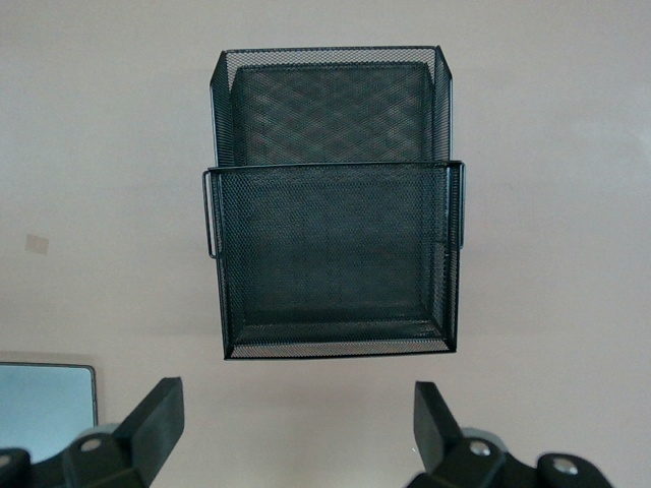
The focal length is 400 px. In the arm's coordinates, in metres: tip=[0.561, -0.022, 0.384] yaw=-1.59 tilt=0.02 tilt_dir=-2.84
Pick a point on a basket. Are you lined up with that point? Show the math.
Basket: at (333, 188)
Going straight down, the gripper lands at: (315, 251)
Error right in the picture: about 0.024 m
Error up in the picture: about 0.085 m
Picture right, in the arm's axes = (cos(yaw), sin(yaw)) = (cos(-1.59), sin(-1.59)) = (-0.019, -1.000)
Picture up, in the arm's axes = (-sin(yaw), cos(yaw)) = (1.000, -0.019)
Move = error right * picture right + error up * picture up = 0.024 * (-0.019, -1.000) + 0.085 * (1.000, -0.019) = (0.085, -0.026) m
Target = tip + move = (0.561, -0.022) + (0.085, -0.026) = (0.646, -0.048) m
Distance to move = sqrt(0.085^2 + (-0.026)^2) = 0.089 m
Lined up (within 0.02 m)? 0.089 >= 0.02, so no
